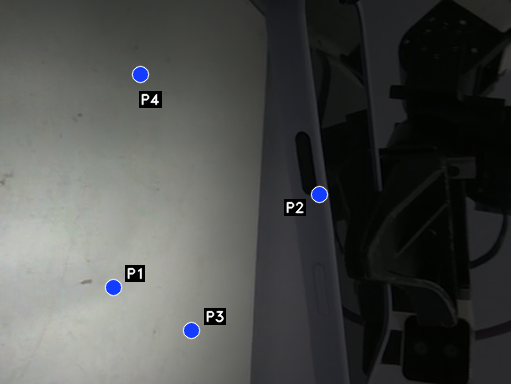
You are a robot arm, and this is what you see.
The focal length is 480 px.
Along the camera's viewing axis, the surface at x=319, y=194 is 0.135 m out.
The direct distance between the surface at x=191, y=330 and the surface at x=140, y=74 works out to 0.270 m.
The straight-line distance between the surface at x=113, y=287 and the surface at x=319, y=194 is 0.303 m.
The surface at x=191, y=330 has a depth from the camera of 0.515 m.
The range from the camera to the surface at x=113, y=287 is 0.395 m.
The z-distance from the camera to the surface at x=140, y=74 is 0.433 m.
